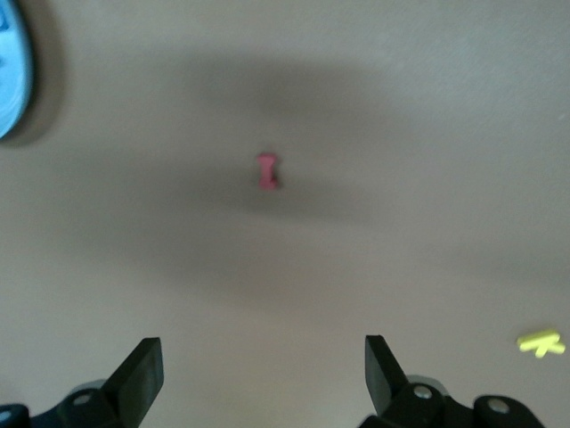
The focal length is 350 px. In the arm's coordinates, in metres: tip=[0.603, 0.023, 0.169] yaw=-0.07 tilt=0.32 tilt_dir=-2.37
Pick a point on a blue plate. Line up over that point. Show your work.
Blue plate: pixel (16, 69)
Spot straight below the gripper: (313, 215)
Error right in the picture: about -0.276 m
Error up in the picture: about 0.133 m
Picture right, in the arm's axes = (cos(yaw), sin(yaw)) = (cos(-0.07), sin(-0.07)) = (0.998, -0.070)
Picture up, in the arm's axes = (-sin(yaw), cos(yaw)) = (0.070, 0.998)
Move = error right * picture right + error up * picture up = -0.276 * (0.998, -0.070) + 0.133 * (0.070, 0.998) = (-0.266, 0.152) m
Target = tip + move = (0.603, 0.023) + (-0.266, 0.152) = (0.337, 0.175) m
Length of the move = sqrt((-0.266)^2 + 0.152^2) = 0.306 m
Already lined up (within 0.02 m)? 0.306 >= 0.02, so no
